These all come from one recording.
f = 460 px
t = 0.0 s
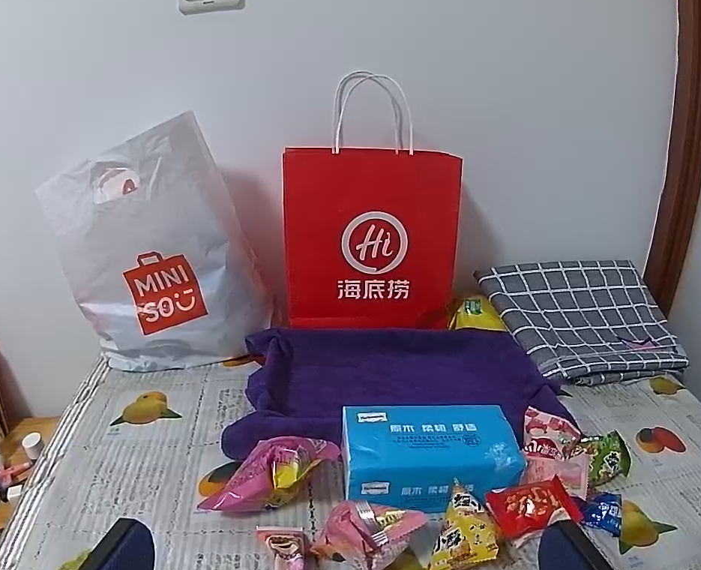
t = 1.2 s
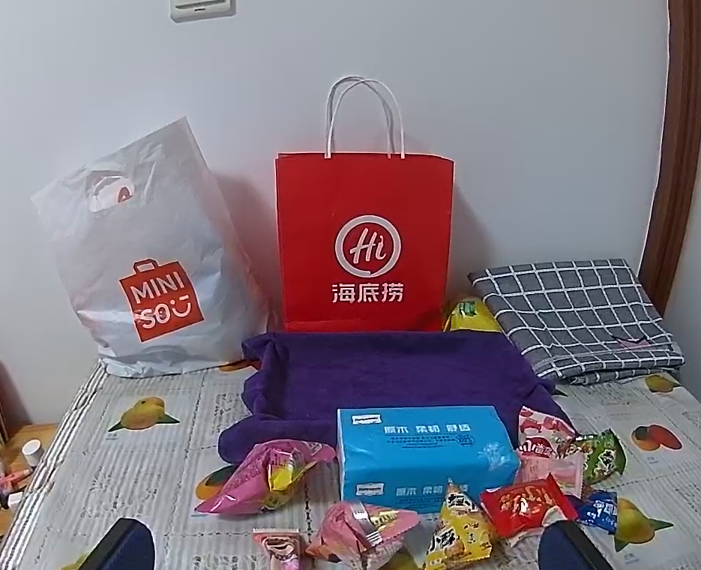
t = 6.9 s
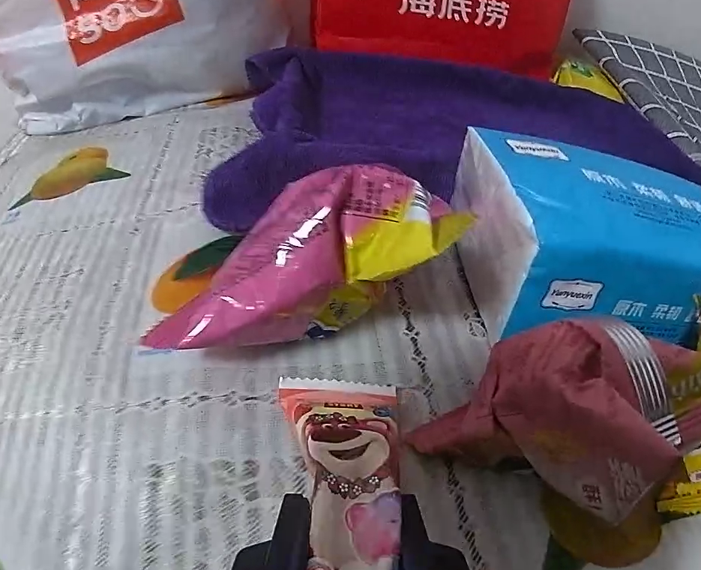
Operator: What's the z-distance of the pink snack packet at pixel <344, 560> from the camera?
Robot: The range from the camera to the pink snack packet at pixel <344, 560> is 8.4 cm.
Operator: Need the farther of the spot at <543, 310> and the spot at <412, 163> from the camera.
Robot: When the spot at <543, 310> and the spot at <412, 163> are compared by camera distance, the farther is the spot at <412, 163>.
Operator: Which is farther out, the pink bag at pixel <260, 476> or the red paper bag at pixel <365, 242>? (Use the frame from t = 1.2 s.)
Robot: As for the pink bag at pixel <260, 476> and the red paper bag at pixel <365, 242>, the farther away is the red paper bag.
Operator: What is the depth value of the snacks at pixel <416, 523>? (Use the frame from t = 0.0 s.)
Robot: The depth of the snacks at pixel <416, 523> is 27.8 cm.
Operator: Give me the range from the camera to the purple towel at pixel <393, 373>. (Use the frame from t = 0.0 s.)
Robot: The z-distance from the camera to the purple towel at pixel <393, 373> is 57.6 cm.
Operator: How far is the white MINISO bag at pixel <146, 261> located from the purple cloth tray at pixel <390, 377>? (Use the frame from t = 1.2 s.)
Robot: Measured point to point, the white MINISO bag at pixel <146, 261> and the purple cloth tray at pixel <390, 377> are 33.7 cm apart.
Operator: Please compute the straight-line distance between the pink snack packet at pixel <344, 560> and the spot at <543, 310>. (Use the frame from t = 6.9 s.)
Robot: The distance of the pink snack packet at pixel <344, 560> from the spot at <543, 310> is about 11.4 cm.
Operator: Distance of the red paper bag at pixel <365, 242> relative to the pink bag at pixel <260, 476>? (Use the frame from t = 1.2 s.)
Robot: A straight line from the pink bag at pixel <260, 476> to the red paper bag at pixel <365, 242> would be 34.2 cm long.
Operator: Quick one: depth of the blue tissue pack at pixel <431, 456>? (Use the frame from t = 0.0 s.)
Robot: The distance from the camera to the blue tissue pack at pixel <431, 456> is 35.4 cm.
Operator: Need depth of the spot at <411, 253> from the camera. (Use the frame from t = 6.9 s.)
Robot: Along the camera's viewing axis, the spot at <411, 253> is 12.5 cm out.
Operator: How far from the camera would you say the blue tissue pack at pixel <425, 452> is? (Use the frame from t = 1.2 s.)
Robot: As far as I can tell, the blue tissue pack at pixel <425, 452> is 36.1 cm from the camera.
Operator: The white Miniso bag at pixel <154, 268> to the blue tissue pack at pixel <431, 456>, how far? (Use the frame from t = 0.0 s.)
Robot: The straight-line distance between the white Miniso bag at pixel <154, 268> and the blue tissue pack at pixel <431, 456> is 39.1 cm.
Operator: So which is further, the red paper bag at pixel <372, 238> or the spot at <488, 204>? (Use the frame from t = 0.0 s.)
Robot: Of the red paper bag at pixel <372, 238> and the spot at <488, 204>, the more distant from the viewpoint is the spot at <488, 204>.
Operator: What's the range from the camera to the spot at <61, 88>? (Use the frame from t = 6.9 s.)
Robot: From the lens, the spot at <61, 88> is about 29.7 cm away.
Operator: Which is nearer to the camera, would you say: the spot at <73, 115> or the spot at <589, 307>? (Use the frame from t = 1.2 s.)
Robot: Out of the spot at <73, 115> and the spot at <589, 307>, closest to the camera is the spot at <73, 115>.
